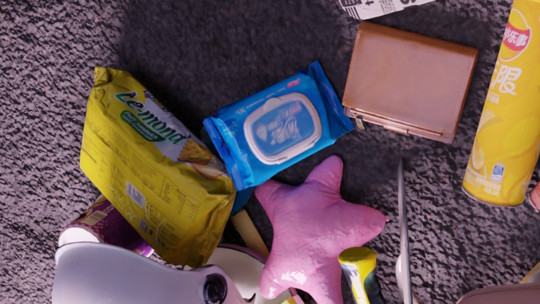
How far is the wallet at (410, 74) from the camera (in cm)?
72.9
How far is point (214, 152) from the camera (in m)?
0.873
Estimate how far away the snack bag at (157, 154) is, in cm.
83.2
